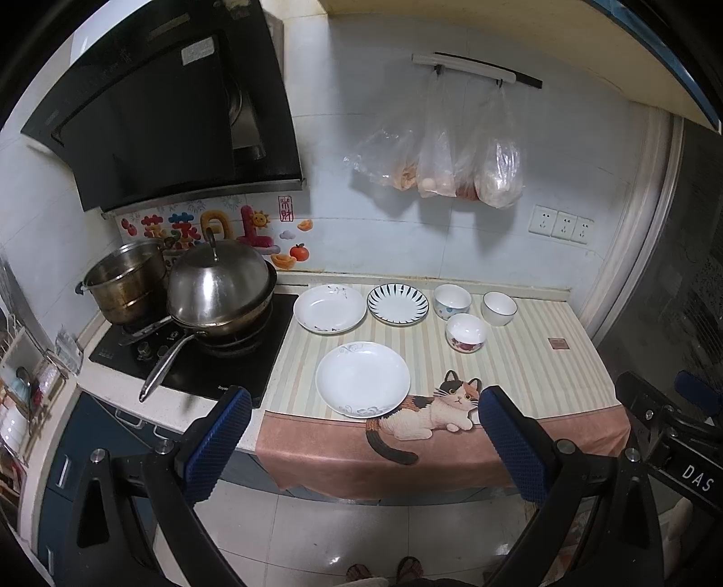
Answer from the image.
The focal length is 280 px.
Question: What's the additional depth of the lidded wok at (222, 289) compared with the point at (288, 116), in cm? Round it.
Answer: ~10 cm

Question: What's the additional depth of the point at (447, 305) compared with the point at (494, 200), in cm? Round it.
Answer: ~20 cm

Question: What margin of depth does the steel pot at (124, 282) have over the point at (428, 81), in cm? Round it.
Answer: ~7 cm

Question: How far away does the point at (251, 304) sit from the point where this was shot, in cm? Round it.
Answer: ~60 cm

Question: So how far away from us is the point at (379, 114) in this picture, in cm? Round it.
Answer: ~56 cm

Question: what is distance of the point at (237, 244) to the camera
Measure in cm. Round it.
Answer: ~64 cm

